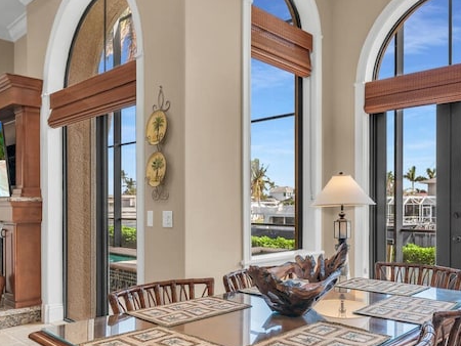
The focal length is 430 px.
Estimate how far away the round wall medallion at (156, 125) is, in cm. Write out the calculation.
Edge pixels: (159, 109), (154, 145)
Actual size ≈ 26.1 cm
Apparent size = √((159 − 154)² + (145 − 109)²) = 36 px
Distance = focal length × actual size / apparent size = 430 × 26.1 / 36 = 311.8 cm
